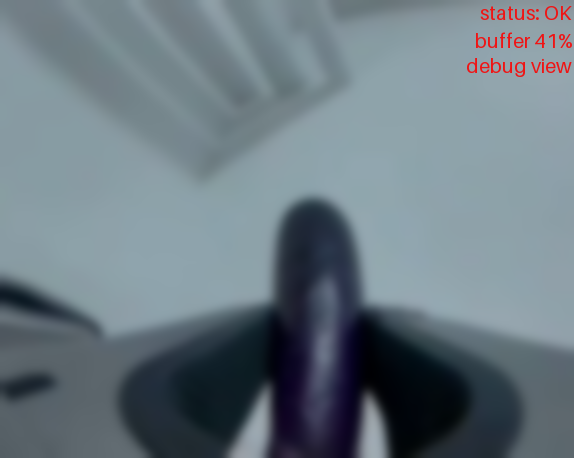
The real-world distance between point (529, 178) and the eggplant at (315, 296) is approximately 0.677 m.
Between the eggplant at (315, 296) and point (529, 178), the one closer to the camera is the eggplant at (315, 296).
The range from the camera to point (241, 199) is 0.860 m.
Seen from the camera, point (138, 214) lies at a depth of 0.794 m.
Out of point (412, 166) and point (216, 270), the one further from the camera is point (216, 270).
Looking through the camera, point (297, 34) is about 1.127 m away.
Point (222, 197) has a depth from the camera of 0.908 m.
